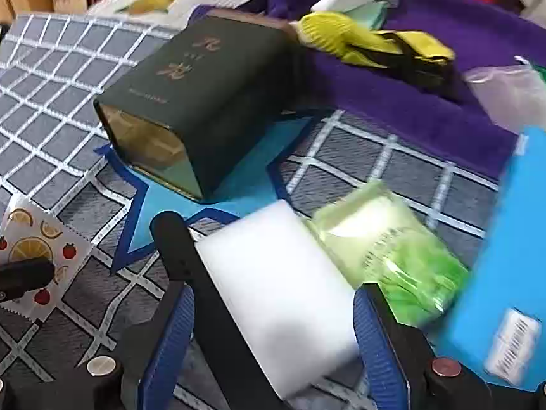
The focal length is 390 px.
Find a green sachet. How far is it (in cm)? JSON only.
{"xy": [372, 236], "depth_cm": 18.8}
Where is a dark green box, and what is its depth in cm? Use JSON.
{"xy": [186, 113], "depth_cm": 19.5}
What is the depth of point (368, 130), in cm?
25.9
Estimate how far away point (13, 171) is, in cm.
26.5
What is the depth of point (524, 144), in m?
0.175
